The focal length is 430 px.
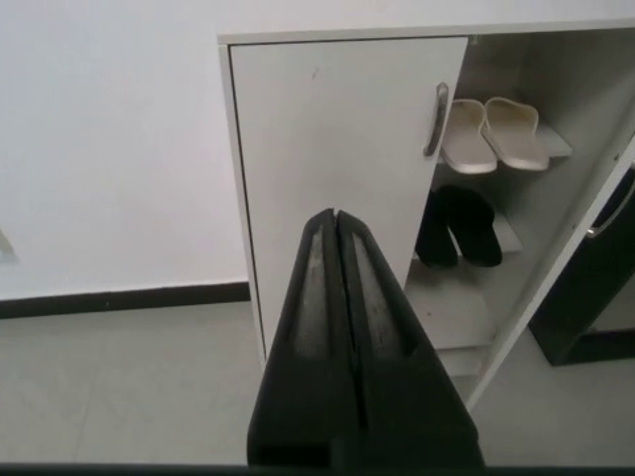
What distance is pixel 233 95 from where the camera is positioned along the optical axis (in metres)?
0.44

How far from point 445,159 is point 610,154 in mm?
214

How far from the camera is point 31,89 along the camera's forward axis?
69.7cm

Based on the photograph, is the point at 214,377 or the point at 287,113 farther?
the point at 214,377

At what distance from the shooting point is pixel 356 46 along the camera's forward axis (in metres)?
0.44

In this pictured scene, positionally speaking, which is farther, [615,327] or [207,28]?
[615,327]

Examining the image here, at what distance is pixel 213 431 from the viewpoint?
35.93 inches

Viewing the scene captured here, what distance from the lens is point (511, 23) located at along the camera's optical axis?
44.3 cm

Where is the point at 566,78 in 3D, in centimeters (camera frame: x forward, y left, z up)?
(67.7, -38.0, 24.3)

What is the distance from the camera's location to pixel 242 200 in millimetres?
534

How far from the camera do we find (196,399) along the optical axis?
954 mm

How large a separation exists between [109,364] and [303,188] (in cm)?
74.9

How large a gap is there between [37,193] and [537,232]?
3.095ft

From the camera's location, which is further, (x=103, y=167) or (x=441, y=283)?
(x=441, y=283)

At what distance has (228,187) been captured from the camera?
873 millimetres

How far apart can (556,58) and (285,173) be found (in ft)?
1.62

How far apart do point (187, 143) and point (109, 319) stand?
21.84 inches

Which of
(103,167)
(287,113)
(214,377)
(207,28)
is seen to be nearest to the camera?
(287,113)

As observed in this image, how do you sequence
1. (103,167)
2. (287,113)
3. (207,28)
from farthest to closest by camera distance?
(103,167) → (207,28) → (287,113)

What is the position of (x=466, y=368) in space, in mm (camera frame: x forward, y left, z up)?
(1030, -348, -306)

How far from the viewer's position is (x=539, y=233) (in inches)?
30.17

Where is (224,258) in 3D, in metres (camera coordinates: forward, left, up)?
(1.023, 0.223, -0.048)

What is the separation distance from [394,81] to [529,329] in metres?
0.87
